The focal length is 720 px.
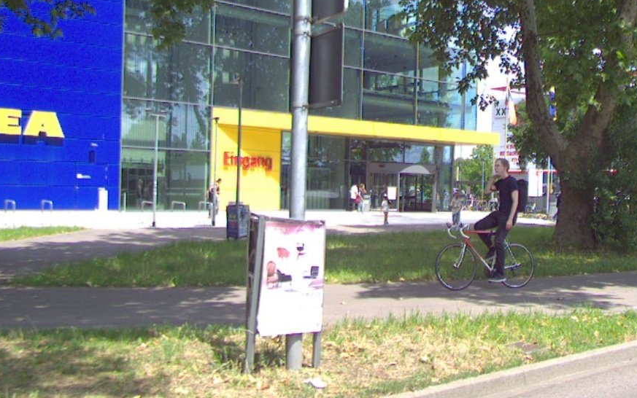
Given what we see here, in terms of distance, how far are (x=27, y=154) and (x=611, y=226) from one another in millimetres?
25548

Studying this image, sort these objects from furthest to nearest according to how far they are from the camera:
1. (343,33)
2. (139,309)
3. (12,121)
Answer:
(12,121)
(139,309)
(343,33)

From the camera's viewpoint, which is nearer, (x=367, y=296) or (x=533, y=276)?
(x=367, y=296)

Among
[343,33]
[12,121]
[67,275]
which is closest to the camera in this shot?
[343,33]

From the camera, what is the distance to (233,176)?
1491 inches

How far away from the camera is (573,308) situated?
27.5 feet

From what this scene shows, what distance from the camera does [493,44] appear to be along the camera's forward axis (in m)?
18.3

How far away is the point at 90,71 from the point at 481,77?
21.6 m

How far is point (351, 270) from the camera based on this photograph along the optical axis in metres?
12.2

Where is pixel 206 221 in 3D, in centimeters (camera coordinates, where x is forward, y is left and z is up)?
(3040, 463, -90)

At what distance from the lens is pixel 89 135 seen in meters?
33.3

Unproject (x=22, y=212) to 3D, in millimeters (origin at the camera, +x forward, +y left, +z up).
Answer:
(31496, 12523, -547)

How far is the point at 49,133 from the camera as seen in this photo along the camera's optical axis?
32143 mm

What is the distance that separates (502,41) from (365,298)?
1044cm

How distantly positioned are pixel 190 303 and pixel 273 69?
44.0 metres

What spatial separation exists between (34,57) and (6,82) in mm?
1581

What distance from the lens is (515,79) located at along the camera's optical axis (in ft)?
59.0

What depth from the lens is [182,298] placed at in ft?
32.8

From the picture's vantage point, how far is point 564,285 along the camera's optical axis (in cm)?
1084

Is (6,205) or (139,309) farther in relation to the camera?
(6,205)

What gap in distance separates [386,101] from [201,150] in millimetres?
25747

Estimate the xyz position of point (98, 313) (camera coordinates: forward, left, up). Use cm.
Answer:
(873, 258, -130)
